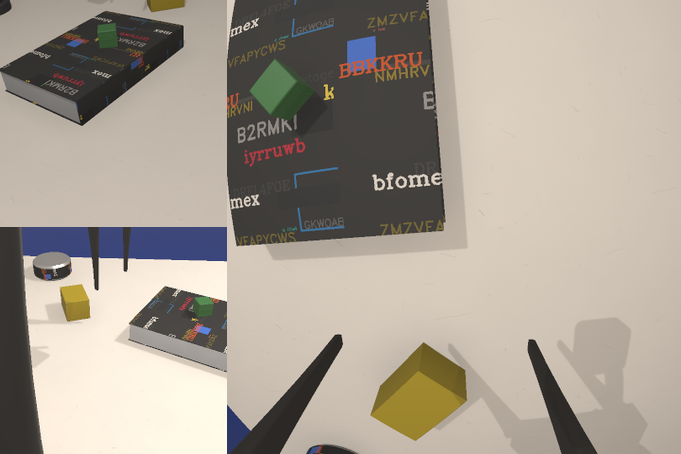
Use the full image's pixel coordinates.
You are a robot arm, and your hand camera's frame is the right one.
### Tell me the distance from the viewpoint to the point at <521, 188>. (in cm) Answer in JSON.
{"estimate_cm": 20.7}

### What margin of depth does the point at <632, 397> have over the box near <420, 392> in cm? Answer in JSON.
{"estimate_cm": 5.1}

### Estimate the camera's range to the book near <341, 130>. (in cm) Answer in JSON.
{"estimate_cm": 16.8}

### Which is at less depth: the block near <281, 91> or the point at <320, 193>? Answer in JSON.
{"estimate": "block near <281, 91>"}

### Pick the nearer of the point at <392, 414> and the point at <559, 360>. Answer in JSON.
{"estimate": "point at <392, 414>"}

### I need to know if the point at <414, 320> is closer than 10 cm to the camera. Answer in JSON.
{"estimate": false}

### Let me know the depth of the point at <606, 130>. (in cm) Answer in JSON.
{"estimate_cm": 20.0}

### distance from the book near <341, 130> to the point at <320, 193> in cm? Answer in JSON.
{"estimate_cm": 4.1}

